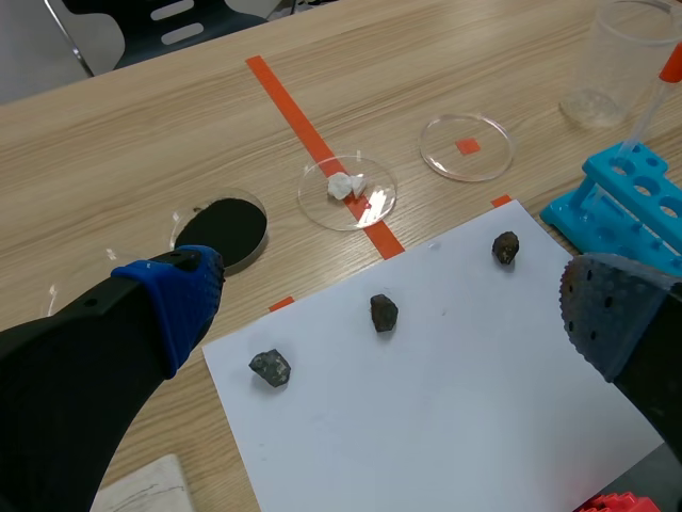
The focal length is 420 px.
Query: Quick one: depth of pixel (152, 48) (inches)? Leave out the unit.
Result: 39.8
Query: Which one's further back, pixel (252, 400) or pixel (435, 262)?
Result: pixel (435, 262)
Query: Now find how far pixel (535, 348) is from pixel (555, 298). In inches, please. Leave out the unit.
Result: 1.9
